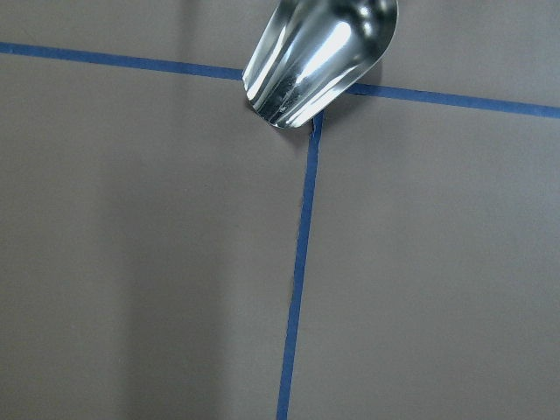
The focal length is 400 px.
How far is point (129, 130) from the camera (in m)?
0.37
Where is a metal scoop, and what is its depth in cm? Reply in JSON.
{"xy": [318, 45], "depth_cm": 34.4}
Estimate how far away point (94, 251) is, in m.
0.37
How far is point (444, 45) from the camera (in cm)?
36.8
